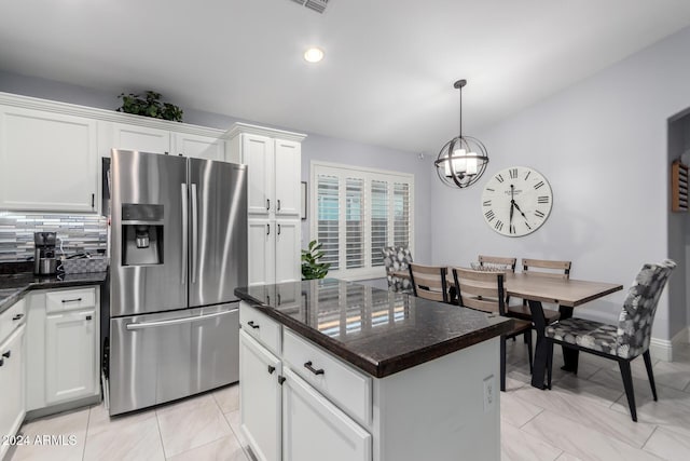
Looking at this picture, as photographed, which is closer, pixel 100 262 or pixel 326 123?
pixel 100 262

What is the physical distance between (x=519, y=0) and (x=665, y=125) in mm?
2088

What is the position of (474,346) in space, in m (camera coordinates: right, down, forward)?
(0.48, 0.43, 1.20)

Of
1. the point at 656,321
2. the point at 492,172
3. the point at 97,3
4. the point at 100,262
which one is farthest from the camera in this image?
the point at 492,172

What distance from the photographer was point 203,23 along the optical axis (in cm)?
239

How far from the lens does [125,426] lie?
2.17 metres

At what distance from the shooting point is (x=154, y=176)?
2357 mm

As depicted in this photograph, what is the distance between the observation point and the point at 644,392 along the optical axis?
101 inches

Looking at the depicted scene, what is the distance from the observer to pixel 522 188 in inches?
170

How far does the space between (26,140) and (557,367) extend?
15.9ft

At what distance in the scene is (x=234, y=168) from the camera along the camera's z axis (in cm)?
270

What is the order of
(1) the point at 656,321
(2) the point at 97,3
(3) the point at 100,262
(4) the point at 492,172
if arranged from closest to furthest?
(2) the point at 97,3
(3) the point at 100,262
(1) the point at 656,321
(4) the point at 492,172

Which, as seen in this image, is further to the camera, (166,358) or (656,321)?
(656,321)

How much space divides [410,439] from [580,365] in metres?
3.00

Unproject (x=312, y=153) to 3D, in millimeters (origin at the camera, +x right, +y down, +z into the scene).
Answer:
(-438, -1019, 4301)

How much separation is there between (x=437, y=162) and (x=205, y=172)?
2.12 m

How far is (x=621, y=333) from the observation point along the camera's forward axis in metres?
2.23

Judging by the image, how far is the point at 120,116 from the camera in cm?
269

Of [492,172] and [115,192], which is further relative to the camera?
[492,172]

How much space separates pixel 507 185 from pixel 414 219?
1.49 metres

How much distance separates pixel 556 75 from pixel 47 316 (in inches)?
205

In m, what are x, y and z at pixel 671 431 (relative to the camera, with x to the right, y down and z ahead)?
(2.10, 1.29, 2.08)

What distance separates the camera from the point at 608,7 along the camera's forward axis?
275 cm
